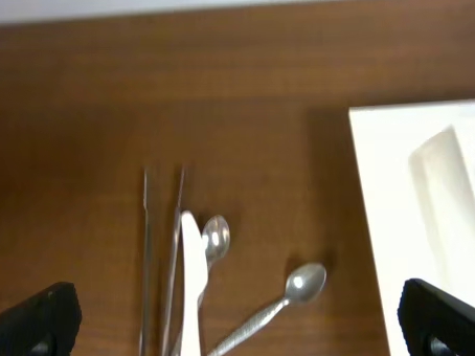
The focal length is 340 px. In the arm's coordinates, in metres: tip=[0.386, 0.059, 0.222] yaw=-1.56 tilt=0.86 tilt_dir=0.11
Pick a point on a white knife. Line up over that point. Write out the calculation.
White knife: pixel (193, 242)
Spot straight below the gripper: (266, 315)
Error right in the picture: about -0.070 m
Error up in the picture: about 0.067 m
Picture right, in the arm's axes = (cos(yaw), sin(yaw)) = (cos(-1.56), sin(-1.56)) = (0.011, -1.000)
Picture up, in the arm's axes = (-sin(yaw), cos(yaw)) = (1.000, 0.011)
Move = error right * picture right + error up * picture up = -0.070 * (0.011, -1.000) + 0.067 * (1.000, 0.011) = (0.066, 0.071) m
Goal = tip + move = (0.386, 0.059) + (0.066, 0.071) = (0.452, 0.130) m
Length of the move = sqrt(0.066^2 + 0.071^2) = 0.097 m
Lined up before the move (within 0.02 m)? 0.097 >= 0.02, so no
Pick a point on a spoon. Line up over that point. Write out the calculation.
Spoon: pixel (307, 279)
Spot straight below the gripper: (266, 315)
Error right in the picture: about 0.037 m
Error up in the picture: about 0.031 m
Picture right, in the arm's axes = (cos(yaw), sin(yaw)) = (cos(-1.56), sin(-1.56)) = (0.011, -1.000)
Picture up, in the arm's axes = (-sin(yaw), cos(yaw)) = (1.000, 0.011)
Move = error right * picture right + error up * picture up = 0.037 * (0.011, -1.000) + 0.031 * (1.000, 0.011) = (0.031, -0.037) m
Goal = tip + move = (0.386, 0.059) + (0.031, -0.037) = (0.417, 0.022) m
Length of the move = sqrt(0.031^2 + (-0.037)^2) = 0.048 m
Lined up before the move (within 0.02 m)? 0.048 >= 0.02, so no
